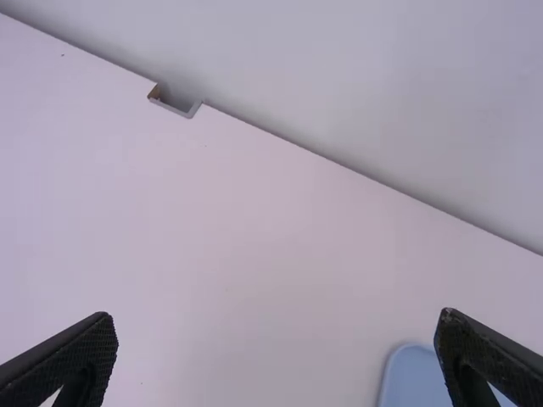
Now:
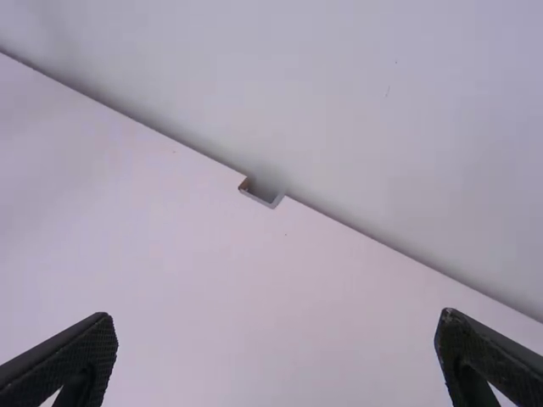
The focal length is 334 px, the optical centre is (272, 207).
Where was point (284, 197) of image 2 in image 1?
[202, 105]
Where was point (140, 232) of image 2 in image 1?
[31, 153]
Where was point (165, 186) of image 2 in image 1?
[57, 97]
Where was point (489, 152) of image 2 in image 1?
[412, 37]
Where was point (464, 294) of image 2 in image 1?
[385, 194]
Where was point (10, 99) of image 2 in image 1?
out of view
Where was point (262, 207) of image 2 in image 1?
[178, 118]
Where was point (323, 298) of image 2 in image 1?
[250, 208]
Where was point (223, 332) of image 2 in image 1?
[144, 252]
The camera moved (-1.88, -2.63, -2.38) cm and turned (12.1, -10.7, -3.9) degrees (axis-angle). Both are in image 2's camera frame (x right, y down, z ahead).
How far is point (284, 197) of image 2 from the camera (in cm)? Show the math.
In image 1: (202, 105)
Lens distortion: small
Corrected for the turn = (202, 105) rotated by (-12.1, 10.7, 3.9) degrees = (271, 178)
Parallax in y = 178 - 197 = -19 px
Pixels from centre = 178 - 207 = -29 px
Depth = (focal length * move down - pixels from centre * move ahead) / parallax = (334 * (-2.63) - (-29) * (-2.38)) / (-19) = (-878.42 - 69.02) / (-19) = -947.44 / (-19) = 49.9 cm
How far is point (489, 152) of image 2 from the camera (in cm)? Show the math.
In image 1: (412, 37)
Lens distortion: small
Corrected for the turn = (412, 37) rotated by (-12.1, 10.7, 3.9) degrees = (487, 118)
Parallax in y = 118 - 152 = -34 px
Pixels from centre = 118 - 207 = -89 px
Depth = (focal length * move down - pixels from centre * move ahead) / parallax = (334 * (-2.63) - (-89) * (-2.38)) / (-34) = (-878.42 - 211.82) / (-34) = -1090.24 / (-34) = 32.1 cm
